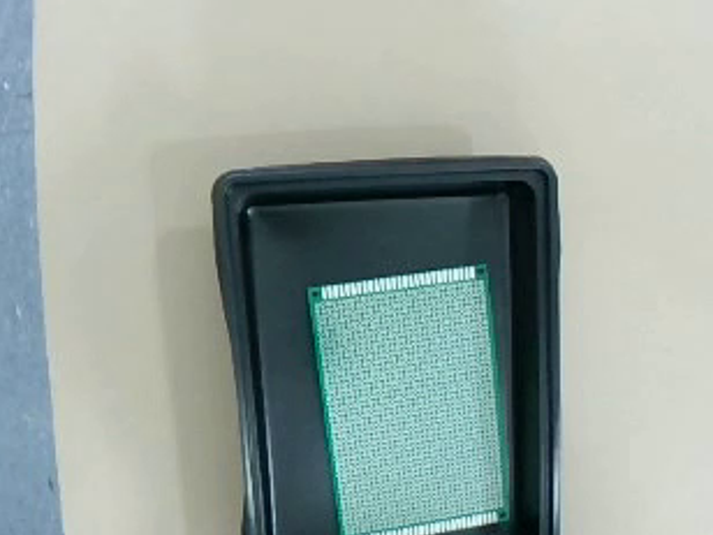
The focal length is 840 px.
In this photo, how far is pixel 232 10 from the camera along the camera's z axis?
13.48 inches

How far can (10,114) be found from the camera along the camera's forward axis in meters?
1.140

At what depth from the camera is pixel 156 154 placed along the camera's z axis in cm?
33.9

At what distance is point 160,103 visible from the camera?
33.9 cm

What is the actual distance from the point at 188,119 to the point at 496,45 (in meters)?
0.139

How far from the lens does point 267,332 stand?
34.6cm

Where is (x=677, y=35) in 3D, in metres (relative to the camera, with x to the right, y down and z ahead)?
(0.157, -0.116, 0.381)

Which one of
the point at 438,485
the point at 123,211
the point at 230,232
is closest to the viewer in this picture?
the point at 230,232

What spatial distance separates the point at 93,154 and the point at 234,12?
8.4cm

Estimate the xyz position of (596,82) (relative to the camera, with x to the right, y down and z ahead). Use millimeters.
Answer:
(112, -88, 374)

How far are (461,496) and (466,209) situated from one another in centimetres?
12.8

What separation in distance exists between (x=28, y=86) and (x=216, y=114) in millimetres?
926

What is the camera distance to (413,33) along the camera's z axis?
0.357 m

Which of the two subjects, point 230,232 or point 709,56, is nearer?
point 230,232

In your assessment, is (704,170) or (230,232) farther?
(704,170)

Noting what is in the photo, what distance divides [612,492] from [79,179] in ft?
0.935

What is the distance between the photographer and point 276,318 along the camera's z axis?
34.7 centimetres

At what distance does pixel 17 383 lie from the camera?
3.801ft

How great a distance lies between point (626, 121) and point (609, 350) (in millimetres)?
108

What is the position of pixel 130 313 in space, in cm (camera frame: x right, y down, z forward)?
(-9.4, 1.8, 34.0)

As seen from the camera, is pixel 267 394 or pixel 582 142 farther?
pixel 582 142

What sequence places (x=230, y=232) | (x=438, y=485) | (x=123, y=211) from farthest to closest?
(x=438, y=485) > (x=123, y=211) > (x=230, y=232)

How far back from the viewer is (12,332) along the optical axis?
115.5 cm
